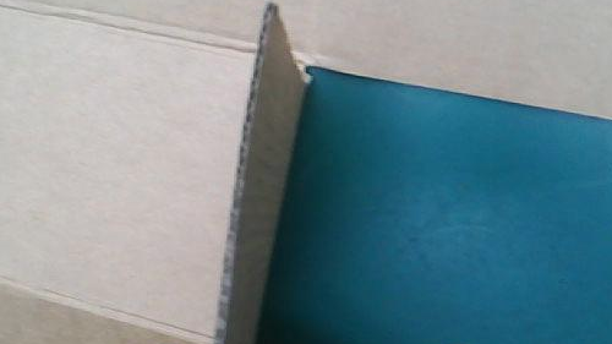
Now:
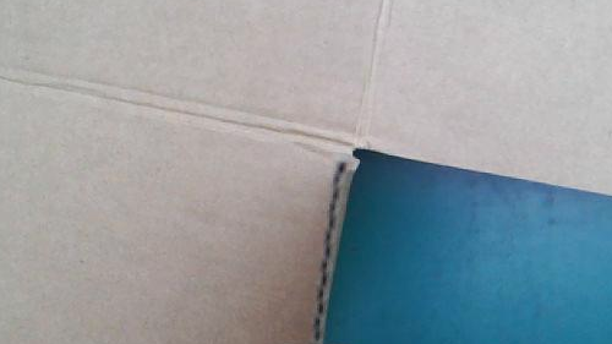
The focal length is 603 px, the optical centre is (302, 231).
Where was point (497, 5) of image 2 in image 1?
out of view
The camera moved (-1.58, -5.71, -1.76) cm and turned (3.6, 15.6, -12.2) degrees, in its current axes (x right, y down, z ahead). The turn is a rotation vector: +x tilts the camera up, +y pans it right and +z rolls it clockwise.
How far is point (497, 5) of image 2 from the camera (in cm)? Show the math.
In image 1: out of view, so can't triangulate
Depth ≈ 18.6 cm
